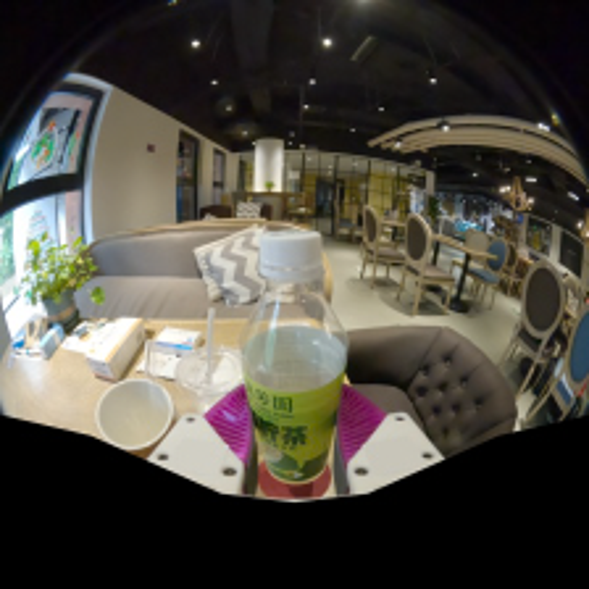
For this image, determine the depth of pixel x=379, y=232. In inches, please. 100.4 inches
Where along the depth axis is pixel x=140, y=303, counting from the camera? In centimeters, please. 102.3 centimeters
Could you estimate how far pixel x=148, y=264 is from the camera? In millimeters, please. 1320 millimeters
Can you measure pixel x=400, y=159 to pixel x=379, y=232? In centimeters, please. 424.4 centimeters
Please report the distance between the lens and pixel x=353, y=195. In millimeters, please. 5732 millimeters
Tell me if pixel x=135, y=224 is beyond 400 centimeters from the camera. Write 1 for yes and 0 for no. 0
